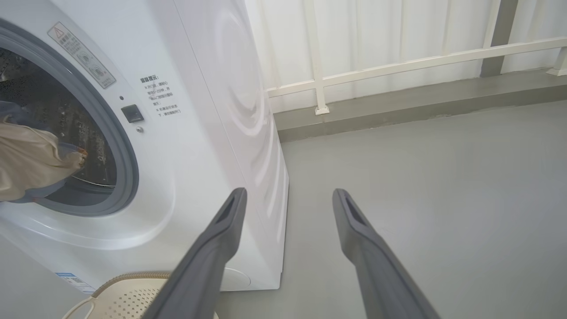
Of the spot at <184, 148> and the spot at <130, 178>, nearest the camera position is the spot at <184, 148>.
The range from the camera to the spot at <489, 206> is 57 cm.
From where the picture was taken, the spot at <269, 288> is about 50 cm away.
